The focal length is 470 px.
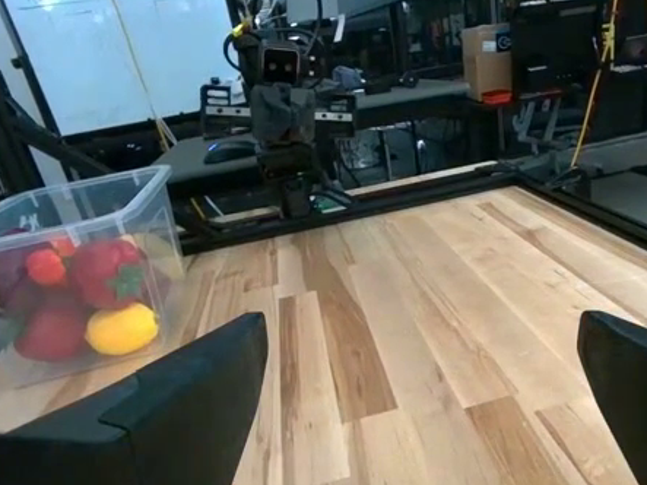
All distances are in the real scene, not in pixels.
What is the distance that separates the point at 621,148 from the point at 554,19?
6.424 ft

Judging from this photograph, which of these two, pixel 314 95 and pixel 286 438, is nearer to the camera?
pixel 286 438

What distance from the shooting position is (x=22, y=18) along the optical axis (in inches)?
117.90

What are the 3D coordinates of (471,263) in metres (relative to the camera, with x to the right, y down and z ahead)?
(0.174, 0.025, 0.542)

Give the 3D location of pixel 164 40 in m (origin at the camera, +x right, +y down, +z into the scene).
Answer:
(-0.961, -1.240, 3.071)

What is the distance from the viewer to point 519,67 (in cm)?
226.5

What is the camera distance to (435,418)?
328 millimetres

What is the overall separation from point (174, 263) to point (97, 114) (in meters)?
2.992

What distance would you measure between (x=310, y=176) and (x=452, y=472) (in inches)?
21.45

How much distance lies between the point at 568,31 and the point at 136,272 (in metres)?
2.440

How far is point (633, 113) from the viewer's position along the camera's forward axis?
3535mm

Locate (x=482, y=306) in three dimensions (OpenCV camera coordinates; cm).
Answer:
(15.8, 6.3, 45.2)

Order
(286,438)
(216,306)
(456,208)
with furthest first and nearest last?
(456,208), (216,306), (286,438)

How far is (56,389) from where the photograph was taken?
0.482 meters

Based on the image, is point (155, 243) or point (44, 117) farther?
point (44, 117)

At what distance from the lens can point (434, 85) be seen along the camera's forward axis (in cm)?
115.9

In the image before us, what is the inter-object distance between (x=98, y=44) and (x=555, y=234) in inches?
126.16

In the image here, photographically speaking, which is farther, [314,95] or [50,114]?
[50,114]

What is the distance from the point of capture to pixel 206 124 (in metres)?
0.576

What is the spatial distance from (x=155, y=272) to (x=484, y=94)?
229.1 cm

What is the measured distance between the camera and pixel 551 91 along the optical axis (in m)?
2.306

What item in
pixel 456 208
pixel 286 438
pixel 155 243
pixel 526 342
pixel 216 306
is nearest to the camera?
pixel 286 438

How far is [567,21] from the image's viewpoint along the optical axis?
2166 millimetres
